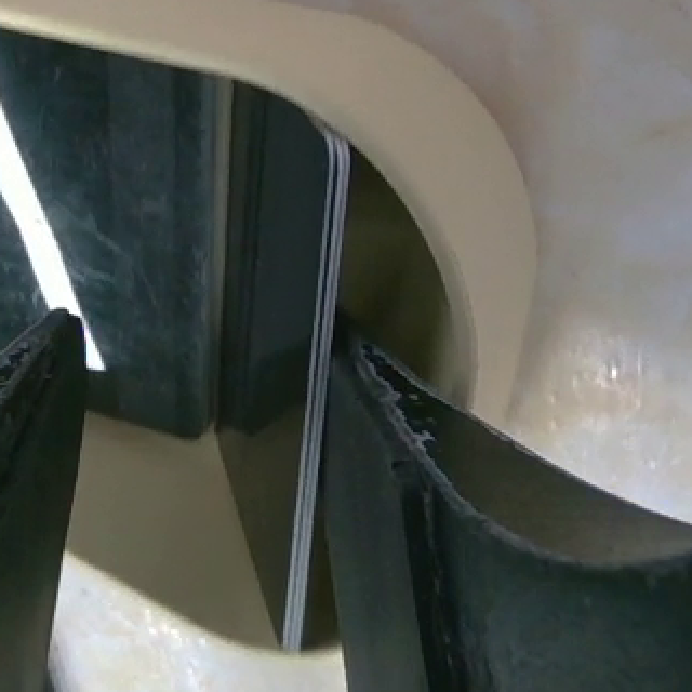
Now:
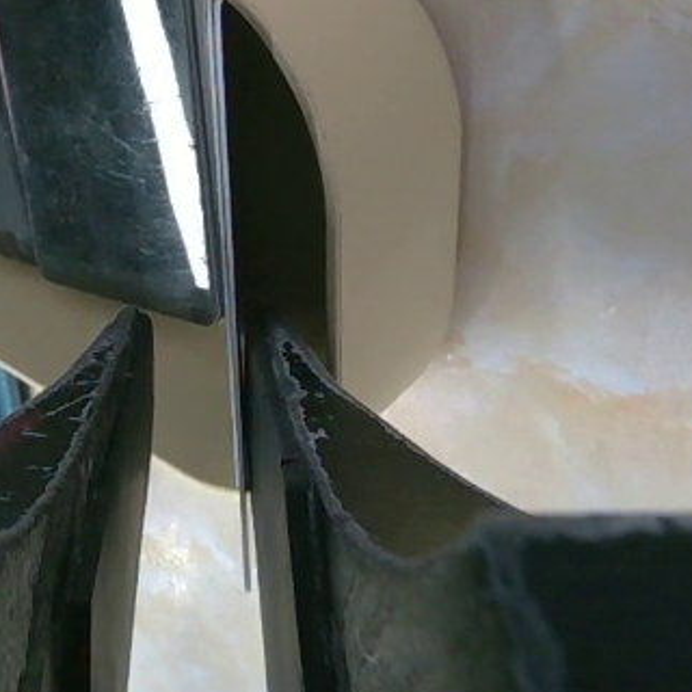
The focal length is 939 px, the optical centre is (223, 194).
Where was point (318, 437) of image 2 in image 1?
on the gripper
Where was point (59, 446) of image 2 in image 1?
on the gripper
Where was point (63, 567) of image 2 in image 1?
on the gripper
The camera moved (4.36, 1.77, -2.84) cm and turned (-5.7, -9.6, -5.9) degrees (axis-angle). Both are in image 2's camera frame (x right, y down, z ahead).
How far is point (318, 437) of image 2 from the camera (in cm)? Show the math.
Match in image 1: it moves with the camera, so can't triangulate
Estimated depth ≈ 9.2 cm
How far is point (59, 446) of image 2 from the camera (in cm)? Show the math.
Match in image 1: it moves with the camera, so can't triangulate
Estimated depth ≈ 8.8 cm
